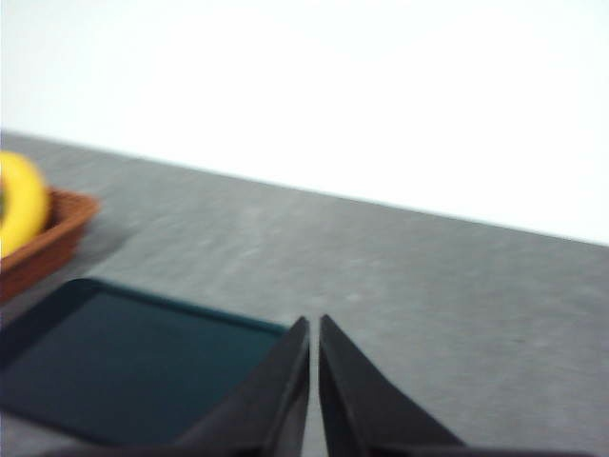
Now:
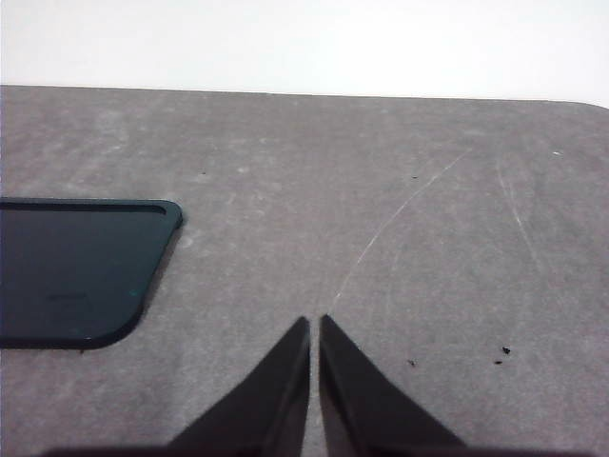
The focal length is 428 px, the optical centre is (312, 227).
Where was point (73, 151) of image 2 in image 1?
[218, 250]
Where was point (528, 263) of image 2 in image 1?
out of view
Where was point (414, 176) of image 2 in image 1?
[518, 339]
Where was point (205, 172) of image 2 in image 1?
[320, 294]
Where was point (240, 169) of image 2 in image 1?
[351, 297]
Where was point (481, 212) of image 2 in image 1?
[582, 403]
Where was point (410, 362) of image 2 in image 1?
out of view
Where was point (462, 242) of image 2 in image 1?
[556, 438]
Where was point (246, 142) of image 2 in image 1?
[360, 263]
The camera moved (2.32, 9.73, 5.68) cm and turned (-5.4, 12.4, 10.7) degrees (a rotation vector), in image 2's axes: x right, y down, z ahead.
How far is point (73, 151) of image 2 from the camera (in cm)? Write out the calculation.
In image 1: (218, 250)
Lens distortion: small
With the camera's turn undone = (218, 250) rotated by (5.4, -12.4, -10.7) degrees = (118, 237)
Parallax in y = 237 - 151 = 86 px
Pixels from centre = 237 - 227 = 10 px
Depth = (focal length * move down - pixels from centre * move ahead) / parallax = (428 * 9.73 - 10 * 5.68) / 86 = (4164.44 - 56.8) / 86 = 4107.64 / 86 = 47.8 cm
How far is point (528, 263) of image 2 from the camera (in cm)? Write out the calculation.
In image 1: out of view, so can't triangulate
Depth: about 34.3 cm
